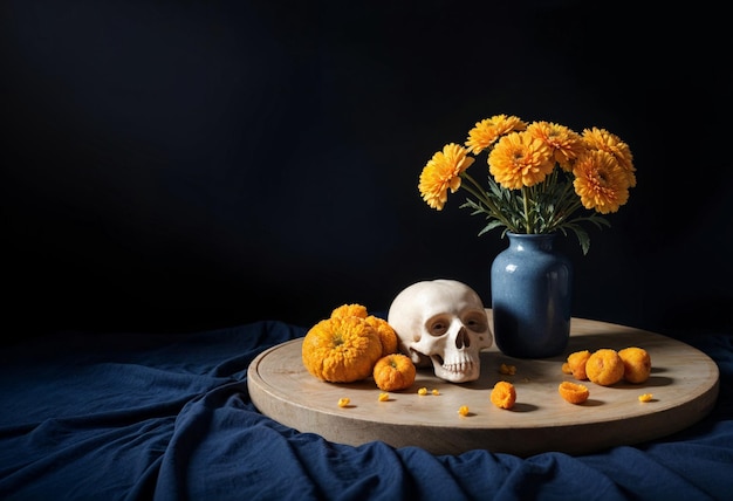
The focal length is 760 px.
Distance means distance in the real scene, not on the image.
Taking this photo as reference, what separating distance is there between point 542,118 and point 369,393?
1.73 meters

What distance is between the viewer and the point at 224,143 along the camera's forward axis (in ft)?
10.7

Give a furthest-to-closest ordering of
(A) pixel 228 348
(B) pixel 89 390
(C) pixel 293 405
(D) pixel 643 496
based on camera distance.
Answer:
(A) pixel 228 348
(B) pixel 89 390
(C) pixel 293 405
(D) pixel 643 496

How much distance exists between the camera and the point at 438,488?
5.18 ft

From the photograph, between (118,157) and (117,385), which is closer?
(117,385)

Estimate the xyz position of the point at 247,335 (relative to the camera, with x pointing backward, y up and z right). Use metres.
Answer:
(-2.97, -0.33, -0.46)

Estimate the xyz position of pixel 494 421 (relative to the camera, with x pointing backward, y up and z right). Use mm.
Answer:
(-1739, -391, 292)

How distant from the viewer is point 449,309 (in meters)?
2.01

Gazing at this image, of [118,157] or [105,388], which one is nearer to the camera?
[105,388]

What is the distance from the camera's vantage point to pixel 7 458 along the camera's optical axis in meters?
1.88

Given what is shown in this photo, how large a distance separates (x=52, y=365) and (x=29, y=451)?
78cm

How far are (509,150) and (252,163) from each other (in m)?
1.54

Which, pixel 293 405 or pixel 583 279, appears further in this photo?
pixel 583 279

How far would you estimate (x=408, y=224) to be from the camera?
10.9ft

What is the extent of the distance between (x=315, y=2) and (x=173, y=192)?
3.27ft

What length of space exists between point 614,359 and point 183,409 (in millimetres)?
1168

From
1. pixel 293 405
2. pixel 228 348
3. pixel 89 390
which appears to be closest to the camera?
pixel 293 405

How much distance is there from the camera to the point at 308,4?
3.17m

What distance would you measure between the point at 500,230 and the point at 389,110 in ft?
2.31

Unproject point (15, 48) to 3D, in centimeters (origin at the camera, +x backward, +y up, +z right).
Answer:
(-308, 81, -141)

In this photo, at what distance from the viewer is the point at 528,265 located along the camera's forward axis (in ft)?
7.10

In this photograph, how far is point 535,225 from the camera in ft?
7.27

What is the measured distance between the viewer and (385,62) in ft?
10.5
